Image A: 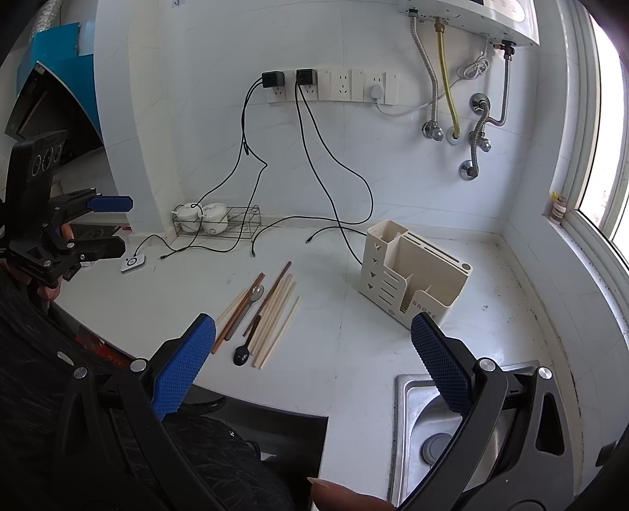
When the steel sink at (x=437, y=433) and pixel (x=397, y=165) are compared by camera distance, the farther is pixel (x=397, y=165).
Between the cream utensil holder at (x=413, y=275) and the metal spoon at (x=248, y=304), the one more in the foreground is the cream utensil holder.
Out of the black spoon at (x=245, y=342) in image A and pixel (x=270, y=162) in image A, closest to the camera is the black spoon at (x=245, y=342) in image A.
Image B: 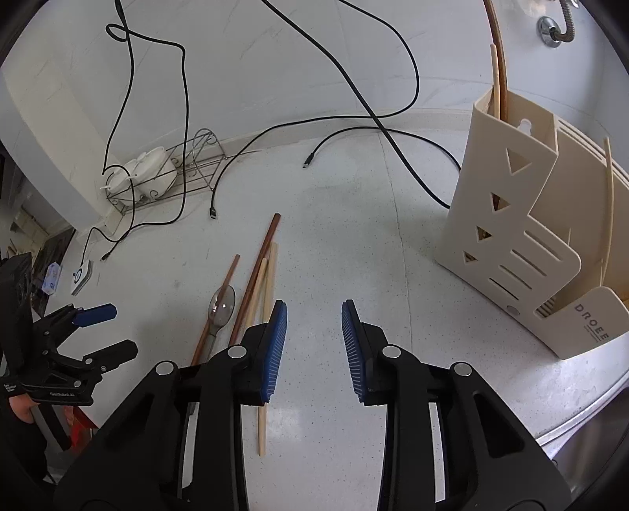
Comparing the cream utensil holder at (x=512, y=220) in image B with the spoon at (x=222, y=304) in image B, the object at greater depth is the spoon.
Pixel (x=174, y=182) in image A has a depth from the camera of 73.9cm.
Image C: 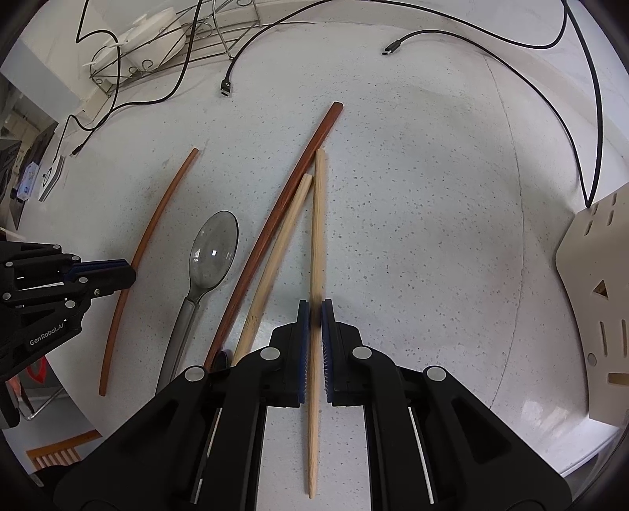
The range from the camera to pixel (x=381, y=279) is 13.0cm.
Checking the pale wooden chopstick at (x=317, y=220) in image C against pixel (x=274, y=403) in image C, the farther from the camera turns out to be the pale wooden chopstick at (x=317, y=220) in image C.
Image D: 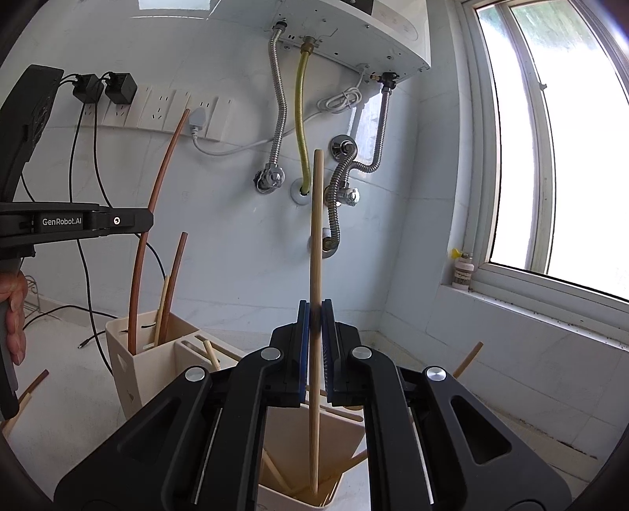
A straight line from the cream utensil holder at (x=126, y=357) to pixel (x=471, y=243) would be 60.8cm long.
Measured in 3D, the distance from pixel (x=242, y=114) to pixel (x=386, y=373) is 46.0cm.
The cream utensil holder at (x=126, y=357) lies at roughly 12.2cm from the camera.
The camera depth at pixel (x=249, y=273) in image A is 62.0cm.
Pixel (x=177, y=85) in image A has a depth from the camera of 54.2cm.
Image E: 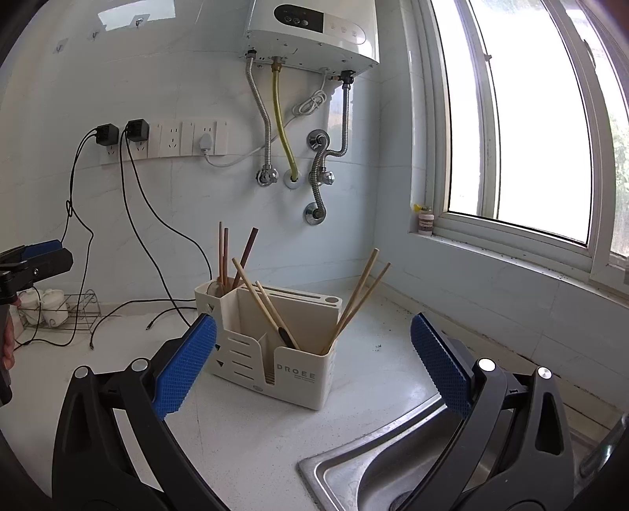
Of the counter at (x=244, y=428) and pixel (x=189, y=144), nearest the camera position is the counter at (x=244, y=428).
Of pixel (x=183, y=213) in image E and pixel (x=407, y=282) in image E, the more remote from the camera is pixel (x=407, y=282) in image E.
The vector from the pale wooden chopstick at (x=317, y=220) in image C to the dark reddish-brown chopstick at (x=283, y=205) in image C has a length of 2.3cm.
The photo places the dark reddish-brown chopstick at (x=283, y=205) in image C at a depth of 14.4cm.
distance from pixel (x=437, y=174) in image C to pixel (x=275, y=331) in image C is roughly 13.6cm
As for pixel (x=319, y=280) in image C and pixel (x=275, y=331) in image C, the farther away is pixel (x=319, y=280) in image C.
